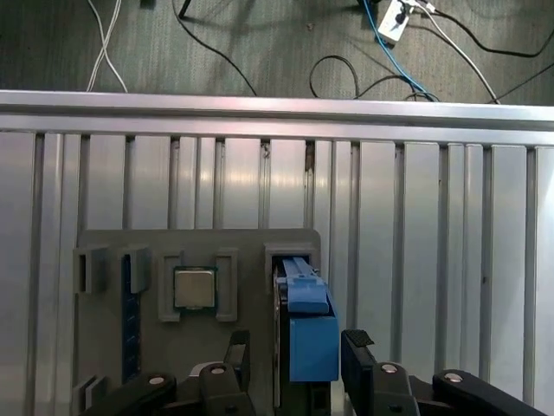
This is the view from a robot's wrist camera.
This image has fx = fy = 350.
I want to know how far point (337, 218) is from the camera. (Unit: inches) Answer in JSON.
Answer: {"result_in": 12}
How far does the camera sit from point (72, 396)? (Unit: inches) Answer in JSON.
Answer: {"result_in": 12}
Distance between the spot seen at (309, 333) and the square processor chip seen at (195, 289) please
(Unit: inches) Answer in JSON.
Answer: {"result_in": 6}
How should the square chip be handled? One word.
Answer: Gently
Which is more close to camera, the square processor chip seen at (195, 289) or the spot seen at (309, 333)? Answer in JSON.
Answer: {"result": "spot seen at (309, 333)"}
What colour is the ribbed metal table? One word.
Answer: Silver
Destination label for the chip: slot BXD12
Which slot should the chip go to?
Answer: The chip should go to slot BXD12.
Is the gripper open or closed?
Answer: It is open
